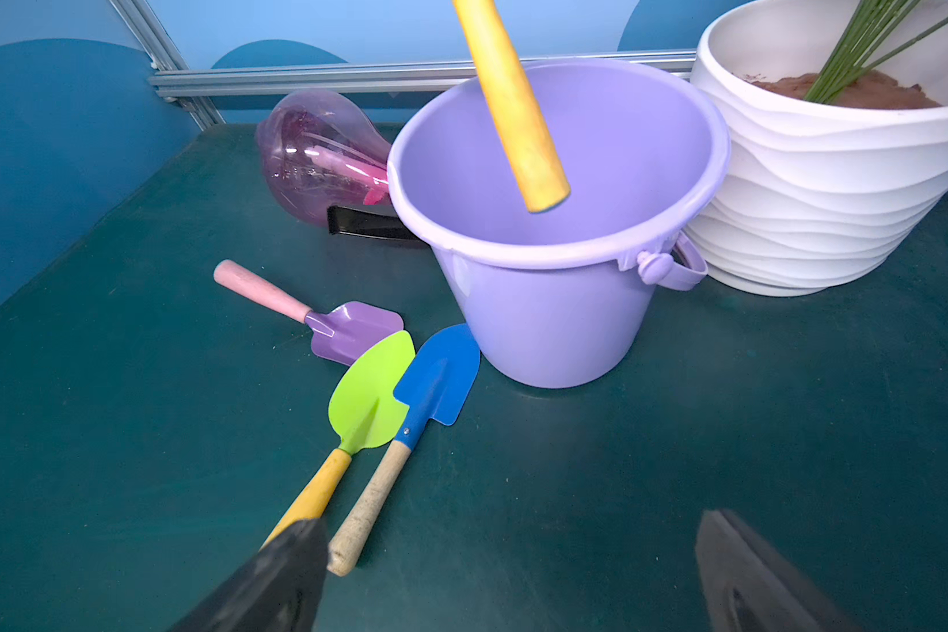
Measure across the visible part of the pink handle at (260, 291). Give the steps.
Actual size ≈ 10.1 cm
Edge pixels: (216, 267), (305, 316)
Size in pixels = sqrt((305 - 216)^2 + (316 - 267)^2) = 102 px
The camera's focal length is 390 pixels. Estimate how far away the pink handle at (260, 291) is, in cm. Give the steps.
Distance = focal length * actual size / size in pixels = 390 * 10.1 / 102 = 38.6 cm
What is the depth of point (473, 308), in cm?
28.5
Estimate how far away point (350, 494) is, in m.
0.319
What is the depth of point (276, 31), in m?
0.618
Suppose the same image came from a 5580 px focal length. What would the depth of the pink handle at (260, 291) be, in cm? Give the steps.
Distance = focal length * actual size / size in pixels = 5580 * 10.1 / 102 = 552.5 cm
